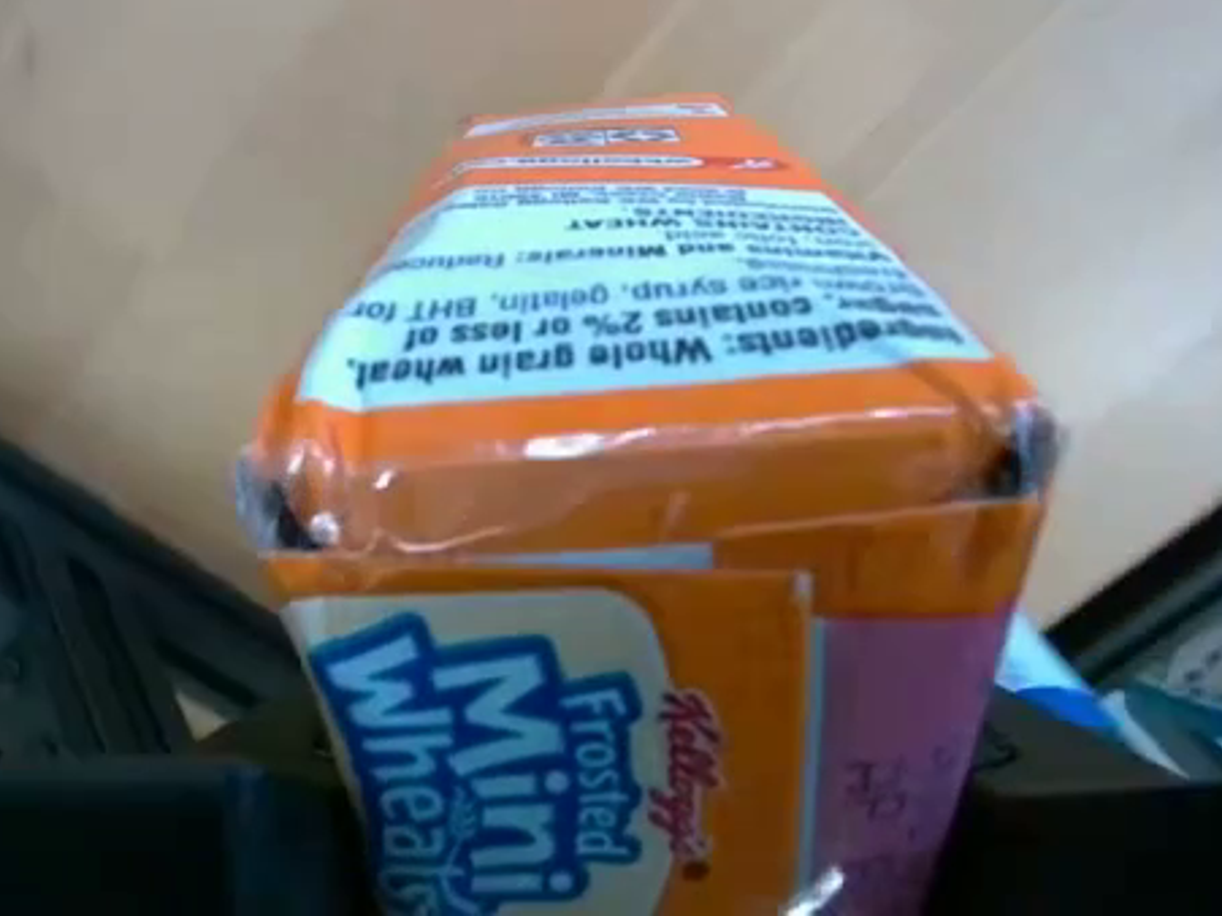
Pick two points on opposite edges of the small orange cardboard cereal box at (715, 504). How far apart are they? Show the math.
True size: about 4.1 cm
Endpoints: (242, 504), (1041, 504)
Size in pixels = 1041 - 242 = 799 px
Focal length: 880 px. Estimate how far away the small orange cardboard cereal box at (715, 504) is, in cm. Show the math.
Depth = focal length * true size / size in pixels = 880 * 4.1 / 799 = 4.5 cm
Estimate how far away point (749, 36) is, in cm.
17.0
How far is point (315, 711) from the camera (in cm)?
6.6
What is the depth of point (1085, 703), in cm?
16.6
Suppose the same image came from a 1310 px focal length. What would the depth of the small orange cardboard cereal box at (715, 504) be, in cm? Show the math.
Depth = focal length * true size / size in pixels = 1310 * 4.1 / 799 = 6.7 cm
